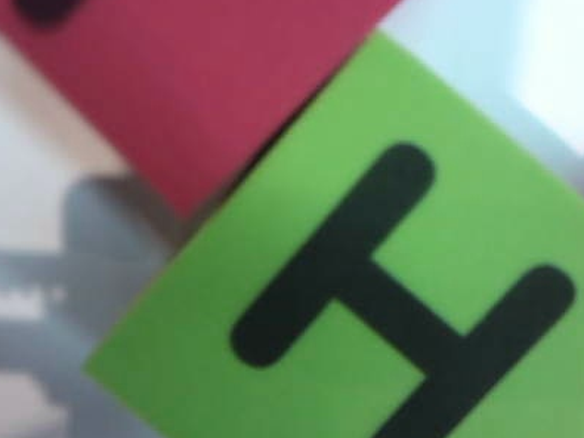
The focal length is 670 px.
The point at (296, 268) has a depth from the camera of 7.3 cm.
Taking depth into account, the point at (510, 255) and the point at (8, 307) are 9.9 cm apart.
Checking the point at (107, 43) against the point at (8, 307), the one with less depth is the point at (107, 43).
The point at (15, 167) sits 12.5 cm from the camera.
